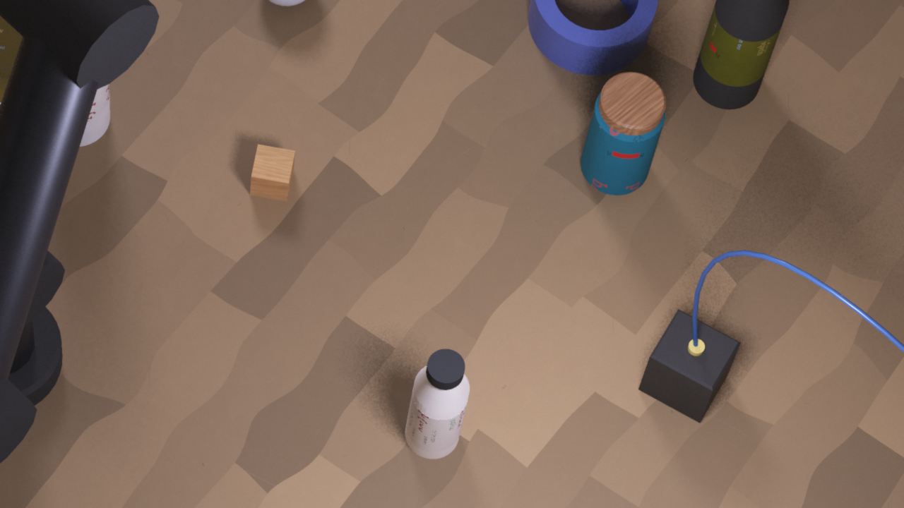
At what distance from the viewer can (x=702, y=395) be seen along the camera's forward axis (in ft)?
8.014

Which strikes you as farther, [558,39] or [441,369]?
[558,39]

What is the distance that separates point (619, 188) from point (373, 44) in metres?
0.259

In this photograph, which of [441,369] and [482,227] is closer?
[441,369]

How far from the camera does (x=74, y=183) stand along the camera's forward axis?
8.324 feet

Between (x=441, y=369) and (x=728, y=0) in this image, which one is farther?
(x=728, y=0)

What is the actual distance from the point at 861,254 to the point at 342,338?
1.506ft

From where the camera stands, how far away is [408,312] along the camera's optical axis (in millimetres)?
2509

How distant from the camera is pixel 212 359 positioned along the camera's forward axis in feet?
8.112

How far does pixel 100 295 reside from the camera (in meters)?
2.490

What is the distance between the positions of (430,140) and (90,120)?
0.973 feet

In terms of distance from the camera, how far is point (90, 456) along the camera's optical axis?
2.423 metres

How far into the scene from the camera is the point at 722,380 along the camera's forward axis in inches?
97.70

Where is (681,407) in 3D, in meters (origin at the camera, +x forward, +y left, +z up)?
(2.478, -0.192, -0.128)

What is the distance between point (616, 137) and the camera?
2.490m

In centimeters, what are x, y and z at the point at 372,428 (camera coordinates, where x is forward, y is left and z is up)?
(245.7, 6.6, -14.4)

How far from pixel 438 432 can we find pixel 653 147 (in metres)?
0.320
